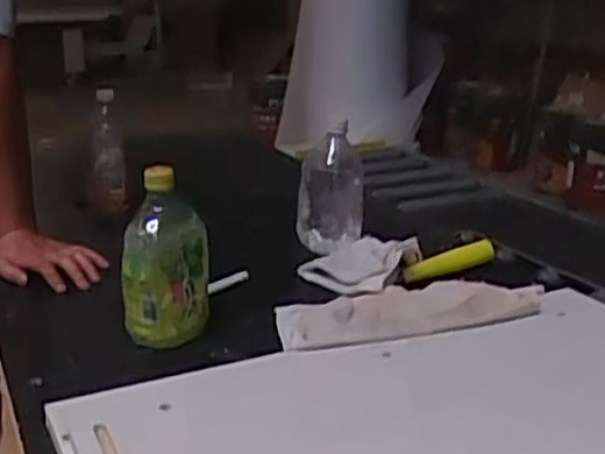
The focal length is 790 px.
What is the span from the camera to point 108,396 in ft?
2.346

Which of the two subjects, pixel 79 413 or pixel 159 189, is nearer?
pixel 79 413

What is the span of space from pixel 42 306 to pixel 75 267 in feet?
0.273

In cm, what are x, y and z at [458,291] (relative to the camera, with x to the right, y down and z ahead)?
(19.4, 8.0, 98.1)

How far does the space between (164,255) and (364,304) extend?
26.0cm

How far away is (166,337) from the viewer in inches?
33.11

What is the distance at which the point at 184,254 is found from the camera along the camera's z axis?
82.2 cm

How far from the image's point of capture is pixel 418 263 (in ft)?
3.441

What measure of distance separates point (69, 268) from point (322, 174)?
0.373 meters

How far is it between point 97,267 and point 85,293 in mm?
85

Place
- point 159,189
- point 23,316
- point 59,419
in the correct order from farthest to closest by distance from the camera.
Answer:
1. point 23,316
2. point 159,189
3. point 59,419

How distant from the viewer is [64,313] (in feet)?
3.121

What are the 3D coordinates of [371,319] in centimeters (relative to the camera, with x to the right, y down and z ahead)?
(7.8, 10.4, 89.0)

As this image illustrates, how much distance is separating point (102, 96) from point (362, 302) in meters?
0.563

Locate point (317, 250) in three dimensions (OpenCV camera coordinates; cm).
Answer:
(2.2, 3.6, 119.6)

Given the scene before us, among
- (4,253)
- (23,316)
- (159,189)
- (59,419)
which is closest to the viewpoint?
(59,419)

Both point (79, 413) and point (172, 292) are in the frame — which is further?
point (172, 292)

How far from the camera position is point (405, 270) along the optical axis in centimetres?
102.9

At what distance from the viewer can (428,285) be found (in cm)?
101.5

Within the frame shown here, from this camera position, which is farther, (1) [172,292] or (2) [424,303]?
(2) [424,303]

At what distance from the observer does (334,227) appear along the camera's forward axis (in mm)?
1166

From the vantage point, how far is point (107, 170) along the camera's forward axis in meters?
1.258

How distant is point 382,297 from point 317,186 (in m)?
0.238
